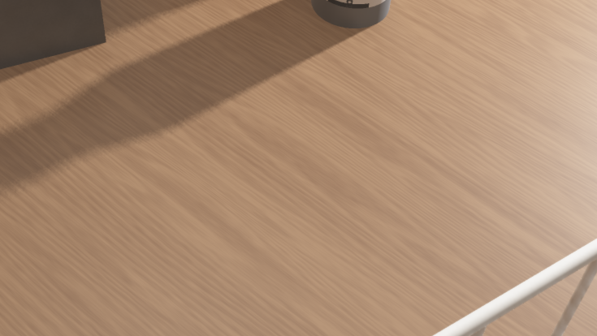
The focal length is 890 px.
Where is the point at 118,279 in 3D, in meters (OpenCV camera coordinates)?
(-0.080, 0.050, 0.400)

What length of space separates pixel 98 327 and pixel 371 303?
11.9 cm

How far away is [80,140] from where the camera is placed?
452mm

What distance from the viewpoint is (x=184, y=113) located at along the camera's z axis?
1.537ft

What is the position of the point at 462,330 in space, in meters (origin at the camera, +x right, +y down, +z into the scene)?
(0.042, 0.041, 0.226)

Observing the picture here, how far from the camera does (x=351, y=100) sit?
0.482 m

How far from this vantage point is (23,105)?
0.466 m

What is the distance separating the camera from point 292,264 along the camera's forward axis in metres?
0.411

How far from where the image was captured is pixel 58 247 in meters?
0.410

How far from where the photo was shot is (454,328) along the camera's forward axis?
0.226 metres

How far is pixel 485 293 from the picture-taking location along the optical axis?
40.6 centimetres

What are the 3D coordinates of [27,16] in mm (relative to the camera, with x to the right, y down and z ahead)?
(-140, -78, 465)

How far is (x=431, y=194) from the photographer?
44.2cm
